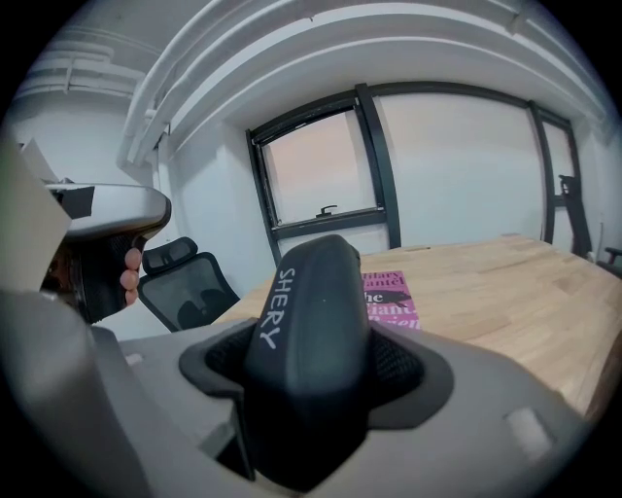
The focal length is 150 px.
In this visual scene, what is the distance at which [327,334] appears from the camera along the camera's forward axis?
7.1 centimetres

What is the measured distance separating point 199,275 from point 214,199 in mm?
557

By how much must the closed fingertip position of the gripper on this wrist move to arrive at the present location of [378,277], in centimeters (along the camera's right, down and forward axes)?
(19.3, 3.4, 28.8)

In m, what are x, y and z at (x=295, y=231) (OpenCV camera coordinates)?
(-0.134, -0.117, 1.133)

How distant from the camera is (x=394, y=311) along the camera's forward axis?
0.253m

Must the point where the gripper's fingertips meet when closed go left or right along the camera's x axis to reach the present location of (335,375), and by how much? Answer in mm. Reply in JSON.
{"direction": "right", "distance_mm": 18}

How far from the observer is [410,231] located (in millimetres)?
890

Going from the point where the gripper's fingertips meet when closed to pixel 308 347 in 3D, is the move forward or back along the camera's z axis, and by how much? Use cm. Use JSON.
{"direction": "back", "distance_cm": 4.1}

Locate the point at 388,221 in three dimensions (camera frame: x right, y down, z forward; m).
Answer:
(0.472, -0.162, 0.858)

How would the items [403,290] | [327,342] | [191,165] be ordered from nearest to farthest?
[327,342] → [403,290] → [191,165]

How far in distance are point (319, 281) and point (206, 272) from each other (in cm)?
97.1

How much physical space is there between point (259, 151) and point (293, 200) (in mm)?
498

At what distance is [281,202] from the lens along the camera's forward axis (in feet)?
3.798

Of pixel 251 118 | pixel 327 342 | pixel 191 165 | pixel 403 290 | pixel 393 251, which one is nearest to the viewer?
pixel 327 342

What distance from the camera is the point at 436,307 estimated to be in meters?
0.255

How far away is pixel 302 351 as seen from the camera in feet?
0.211

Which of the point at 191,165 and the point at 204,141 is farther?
the point at 191,165

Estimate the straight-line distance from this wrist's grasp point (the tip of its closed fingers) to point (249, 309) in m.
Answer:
0.400

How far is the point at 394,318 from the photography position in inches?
9.29

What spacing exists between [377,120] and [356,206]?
59.0cm

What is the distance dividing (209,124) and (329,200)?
1.114 metres

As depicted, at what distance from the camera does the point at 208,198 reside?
0.955 metres

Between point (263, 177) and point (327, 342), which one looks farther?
point (263, 177)

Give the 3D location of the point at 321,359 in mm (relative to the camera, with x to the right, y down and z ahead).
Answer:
(4, 54, 61)

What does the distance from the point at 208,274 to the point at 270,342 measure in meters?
0.959

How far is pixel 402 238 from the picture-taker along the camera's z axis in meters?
0.918

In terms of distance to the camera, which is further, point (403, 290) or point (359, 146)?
point (359, 146)
